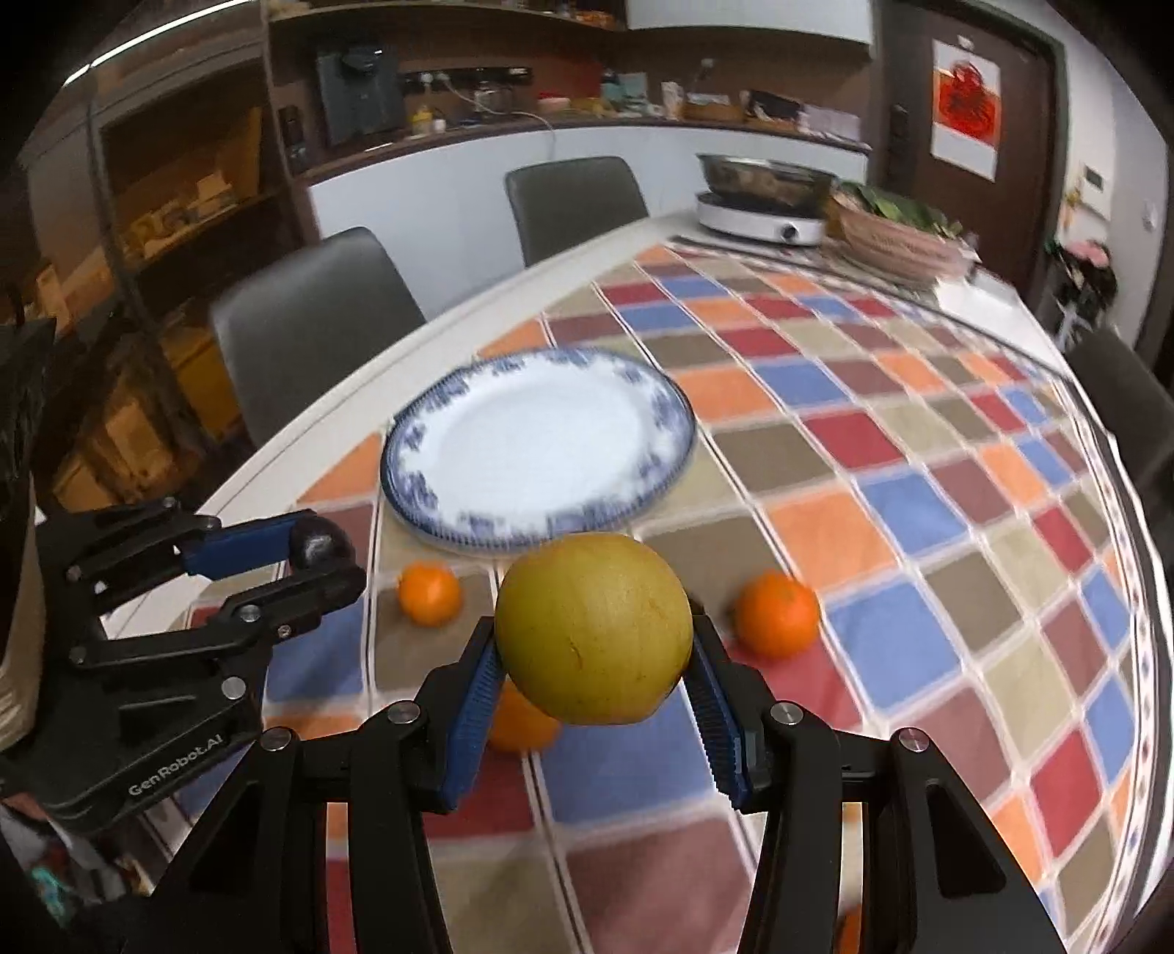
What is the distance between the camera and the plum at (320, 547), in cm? Approximately 14.3 centimeters.
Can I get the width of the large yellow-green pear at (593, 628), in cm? About 4.5 centimeters.
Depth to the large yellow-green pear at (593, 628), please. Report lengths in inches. Maybe 3.5 inches.
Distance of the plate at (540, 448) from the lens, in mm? Its depth is about 302 millimeters.
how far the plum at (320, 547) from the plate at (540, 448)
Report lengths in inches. It comes to 7.1 inches.
